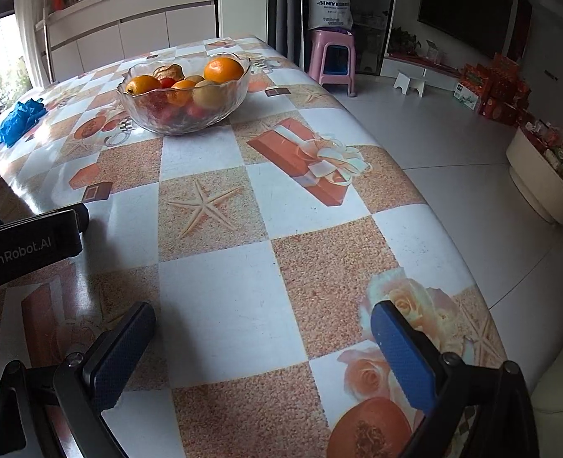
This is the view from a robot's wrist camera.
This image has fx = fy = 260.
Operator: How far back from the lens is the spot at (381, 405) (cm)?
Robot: 8.7
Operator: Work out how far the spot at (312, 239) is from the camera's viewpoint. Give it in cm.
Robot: 14.0
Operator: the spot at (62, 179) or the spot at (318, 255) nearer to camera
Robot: spot at (318, 255)
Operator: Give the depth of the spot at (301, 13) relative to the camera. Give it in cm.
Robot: 108.5
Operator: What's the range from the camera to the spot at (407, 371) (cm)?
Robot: 7.3
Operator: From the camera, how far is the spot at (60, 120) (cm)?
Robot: 23.7
